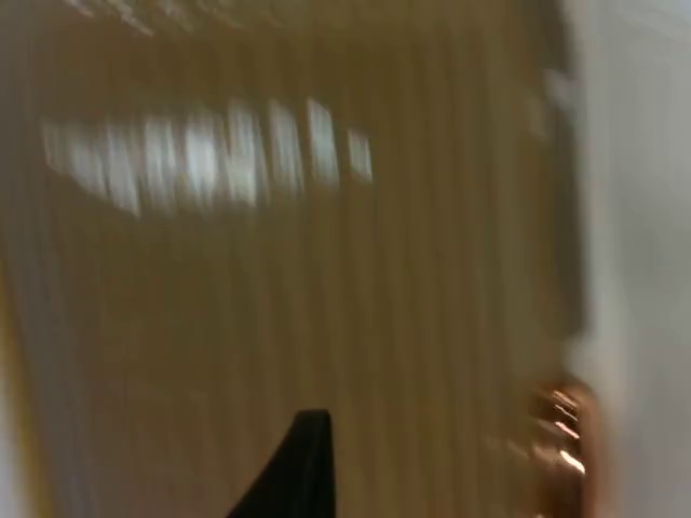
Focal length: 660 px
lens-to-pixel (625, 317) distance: 28.4 centimetres
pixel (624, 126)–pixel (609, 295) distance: 7.1 centimetres
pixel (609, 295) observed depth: 28.8 centimetres
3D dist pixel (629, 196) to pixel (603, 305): 4.9 centimetres
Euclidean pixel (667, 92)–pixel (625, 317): 9.3 centimetres
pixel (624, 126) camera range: 27.3 centimetres
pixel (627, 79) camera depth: 27.0 centimetres
